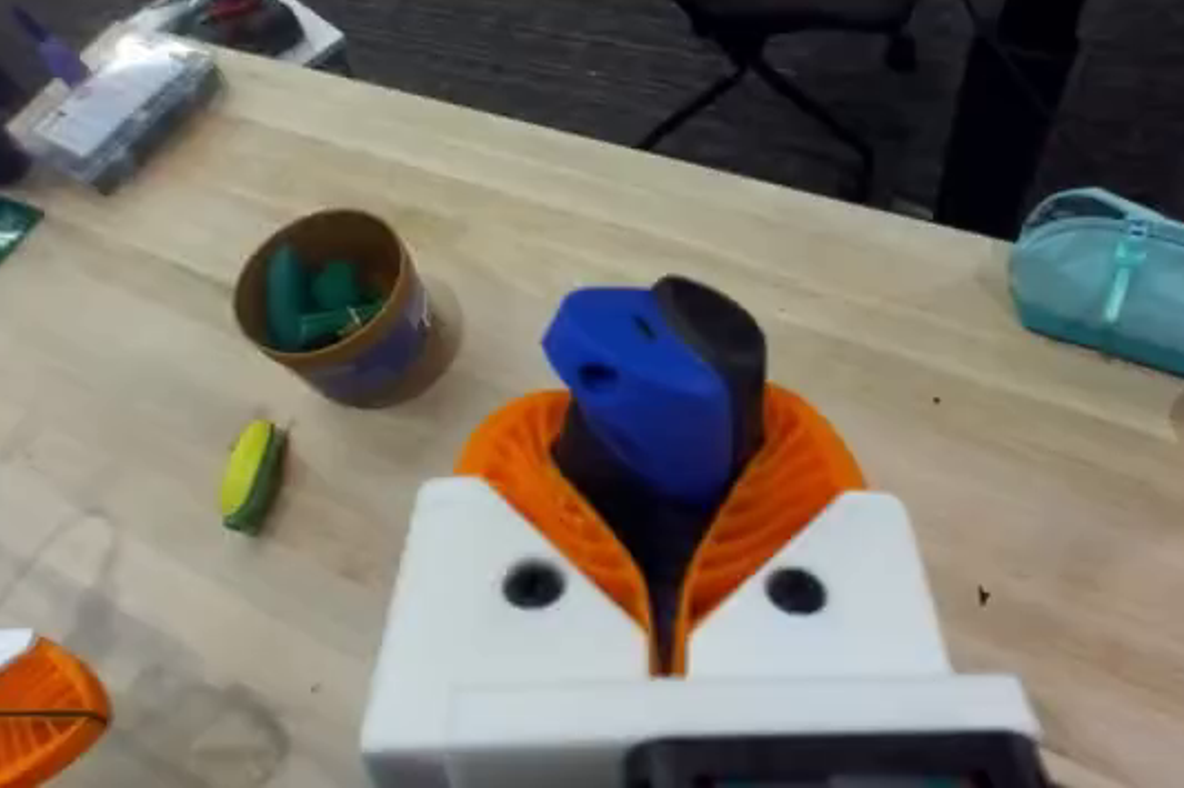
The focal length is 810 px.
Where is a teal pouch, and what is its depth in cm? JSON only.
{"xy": [1165, 278], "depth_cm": 54.4}
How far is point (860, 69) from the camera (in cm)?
204.8
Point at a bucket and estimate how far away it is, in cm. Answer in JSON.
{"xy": [338, 305], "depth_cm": 67.8}
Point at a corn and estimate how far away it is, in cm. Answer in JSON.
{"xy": [254, 471], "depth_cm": 63.6}
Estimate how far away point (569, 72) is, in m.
2.201
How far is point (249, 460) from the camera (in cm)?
64.2
